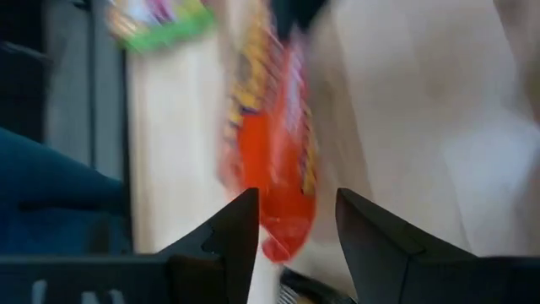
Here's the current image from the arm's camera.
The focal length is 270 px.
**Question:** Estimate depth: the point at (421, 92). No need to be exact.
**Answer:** I'd estimate 0.17 meters.

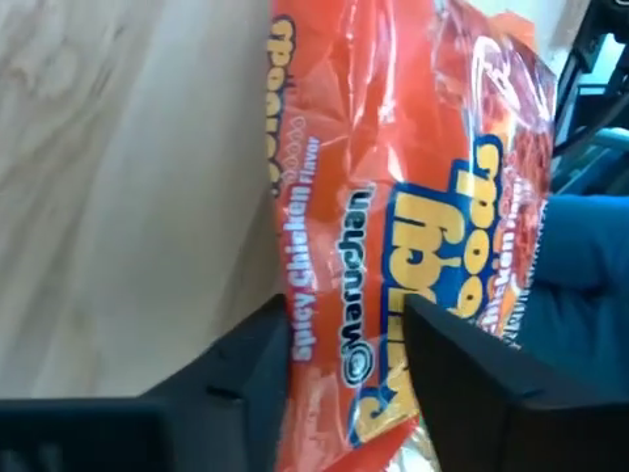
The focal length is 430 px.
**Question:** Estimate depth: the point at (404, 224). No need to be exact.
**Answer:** I'd estimate 0.10 meters.

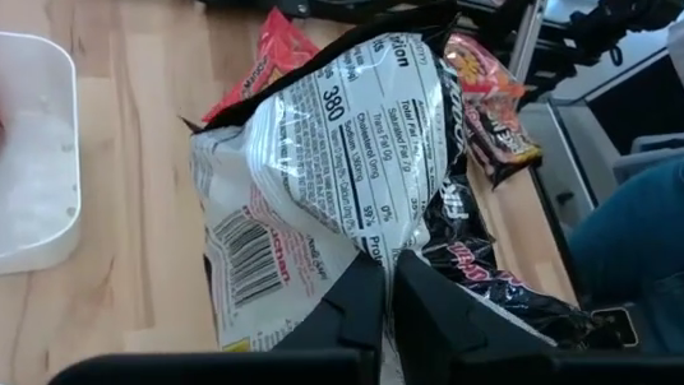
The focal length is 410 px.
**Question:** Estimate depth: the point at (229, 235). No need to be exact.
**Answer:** I'd estimate 0.13 meters.

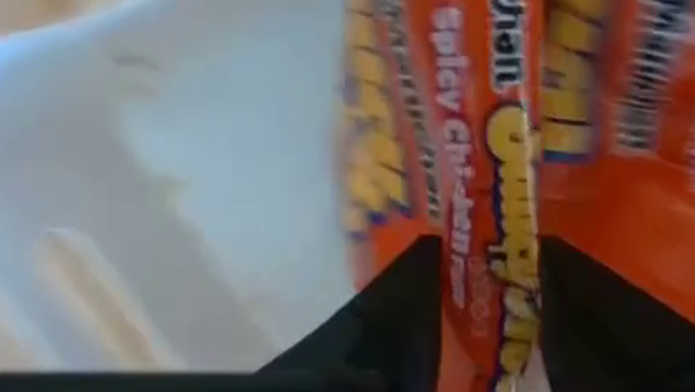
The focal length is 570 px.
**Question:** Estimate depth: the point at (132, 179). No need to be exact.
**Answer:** I'd estimate 0.21 meters.

